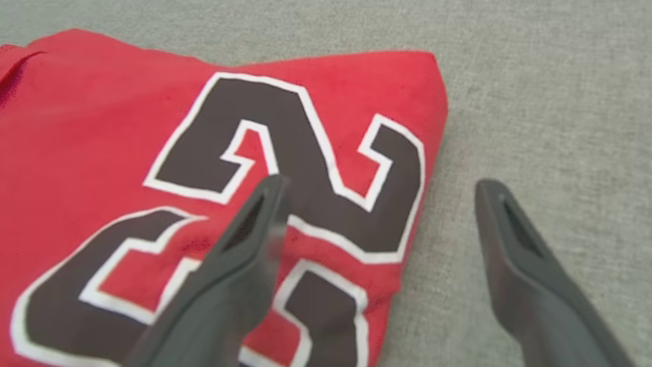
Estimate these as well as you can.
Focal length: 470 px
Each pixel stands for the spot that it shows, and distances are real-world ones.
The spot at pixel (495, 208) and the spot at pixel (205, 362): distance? roughly 60 millimeters
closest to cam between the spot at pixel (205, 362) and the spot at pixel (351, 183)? the spot at pixel (205, 362)
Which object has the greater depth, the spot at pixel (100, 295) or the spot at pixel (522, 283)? the spot at pixel (100, 295)
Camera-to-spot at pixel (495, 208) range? roughly 93 millimeters
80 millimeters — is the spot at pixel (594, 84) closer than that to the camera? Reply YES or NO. NO
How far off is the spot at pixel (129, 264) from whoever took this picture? roughly 108 millimeters
